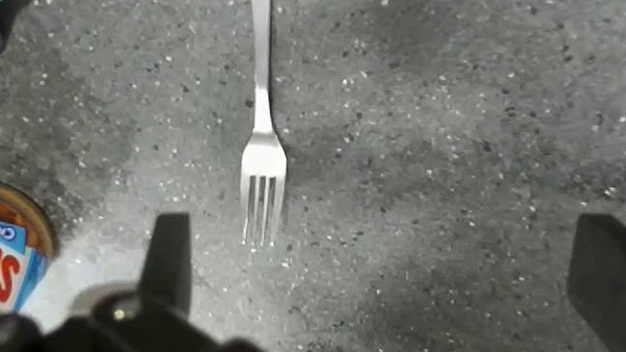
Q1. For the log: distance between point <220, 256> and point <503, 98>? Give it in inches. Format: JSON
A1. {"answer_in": 6.6}

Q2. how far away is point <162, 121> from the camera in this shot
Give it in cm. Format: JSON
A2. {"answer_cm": 35.6}

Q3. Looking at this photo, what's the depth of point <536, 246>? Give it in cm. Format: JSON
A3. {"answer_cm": 36.8}

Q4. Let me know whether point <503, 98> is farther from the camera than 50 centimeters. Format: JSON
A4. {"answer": false}

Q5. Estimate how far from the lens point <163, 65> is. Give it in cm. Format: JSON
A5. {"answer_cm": 34.4}

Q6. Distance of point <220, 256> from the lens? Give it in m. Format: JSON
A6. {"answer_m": 0.390}

